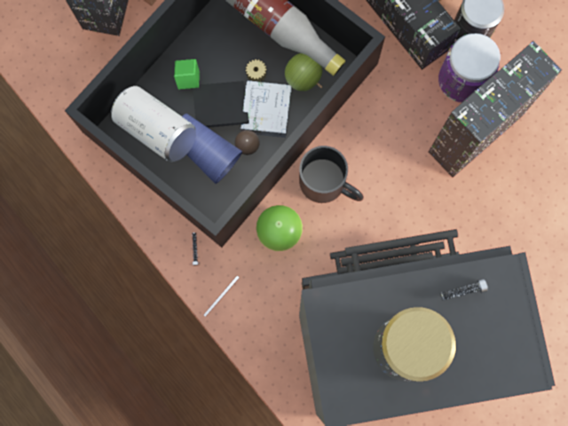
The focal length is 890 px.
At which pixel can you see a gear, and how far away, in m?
[256, 71], 1.477 m

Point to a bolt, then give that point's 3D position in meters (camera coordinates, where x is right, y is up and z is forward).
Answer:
(465, 290), at (0.205, -0.088, 1.006)

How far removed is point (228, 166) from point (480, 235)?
417mm

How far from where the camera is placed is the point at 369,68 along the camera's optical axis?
144.2 cm

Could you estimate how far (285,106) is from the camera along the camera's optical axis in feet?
4.71

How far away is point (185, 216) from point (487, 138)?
0.47 m

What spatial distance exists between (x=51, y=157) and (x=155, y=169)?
835 mm

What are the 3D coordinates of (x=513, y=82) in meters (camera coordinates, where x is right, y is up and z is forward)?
(0.320, 0.181, 1.244)

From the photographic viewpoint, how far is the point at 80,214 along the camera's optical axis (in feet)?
7.12

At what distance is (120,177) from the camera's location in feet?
4.75

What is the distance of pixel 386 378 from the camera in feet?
3.28

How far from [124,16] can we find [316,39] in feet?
1.12

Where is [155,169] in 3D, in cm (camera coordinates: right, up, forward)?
(-20.8, 7.0, 144.7)

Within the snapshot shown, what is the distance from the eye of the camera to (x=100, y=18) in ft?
4.68

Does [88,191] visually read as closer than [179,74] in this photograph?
No

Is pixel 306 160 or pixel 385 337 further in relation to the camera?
pixel 306 160

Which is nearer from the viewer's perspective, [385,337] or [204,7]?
[385,337]

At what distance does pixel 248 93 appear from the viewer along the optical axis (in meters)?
1.44

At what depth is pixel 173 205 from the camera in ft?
4.56
